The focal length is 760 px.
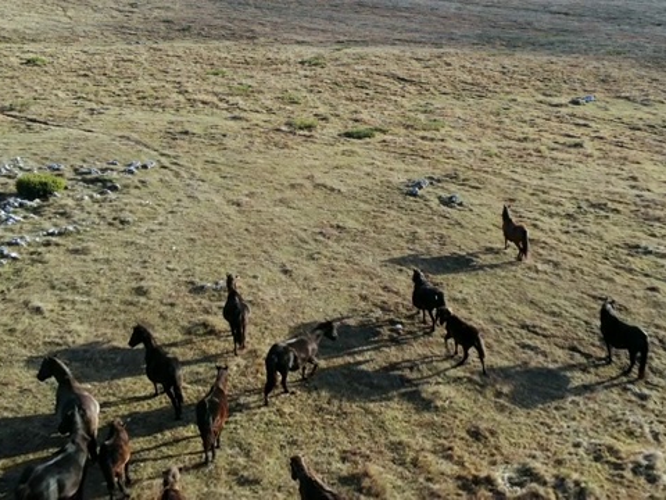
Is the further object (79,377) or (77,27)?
(77,27)

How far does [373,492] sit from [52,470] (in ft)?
16.2

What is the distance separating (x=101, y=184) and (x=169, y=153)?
4.67 metres

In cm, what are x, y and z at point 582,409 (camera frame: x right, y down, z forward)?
(493, 314, 1476)

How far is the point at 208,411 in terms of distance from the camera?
12683mm

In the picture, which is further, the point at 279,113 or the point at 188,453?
the point at 279,113

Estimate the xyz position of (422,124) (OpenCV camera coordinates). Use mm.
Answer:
(4477, -6277, 37605)

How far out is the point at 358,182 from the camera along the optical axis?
2803 cm

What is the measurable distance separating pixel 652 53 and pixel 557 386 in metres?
51.9

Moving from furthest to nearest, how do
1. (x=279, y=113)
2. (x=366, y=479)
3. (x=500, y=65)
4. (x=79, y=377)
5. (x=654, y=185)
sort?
(x=500, y=65)
(x=279, y=113)
(x=654, y=185)
(x=79, y=377)
(x=366, y=479)

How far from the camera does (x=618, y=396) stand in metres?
15.2

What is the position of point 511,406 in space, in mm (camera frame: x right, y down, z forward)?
(3519, 3081, 14781)

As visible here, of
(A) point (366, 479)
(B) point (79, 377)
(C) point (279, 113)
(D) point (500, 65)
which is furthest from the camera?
(D) point (500, 65)

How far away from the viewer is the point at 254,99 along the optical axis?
4132 cm

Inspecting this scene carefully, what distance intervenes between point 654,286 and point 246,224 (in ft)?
39.7

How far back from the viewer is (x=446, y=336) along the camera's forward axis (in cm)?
1676

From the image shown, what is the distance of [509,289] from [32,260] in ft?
41.3

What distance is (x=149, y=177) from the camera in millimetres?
27069

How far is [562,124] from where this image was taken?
39.2m

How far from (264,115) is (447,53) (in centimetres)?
2416

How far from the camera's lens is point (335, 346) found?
1682 cm

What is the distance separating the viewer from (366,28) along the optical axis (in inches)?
2704

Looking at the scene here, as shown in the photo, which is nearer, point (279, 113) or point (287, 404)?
point (287, 404)
